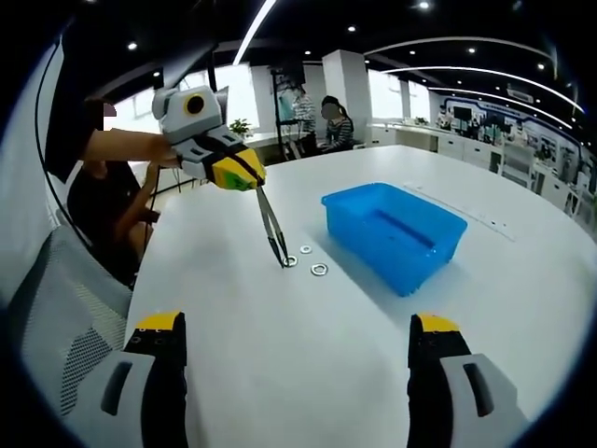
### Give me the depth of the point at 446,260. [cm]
18.9 cm

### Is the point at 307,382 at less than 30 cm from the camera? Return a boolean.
True

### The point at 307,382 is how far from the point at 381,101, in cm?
560.8 cm

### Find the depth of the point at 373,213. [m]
0.311 m

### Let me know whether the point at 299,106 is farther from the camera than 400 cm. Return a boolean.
False

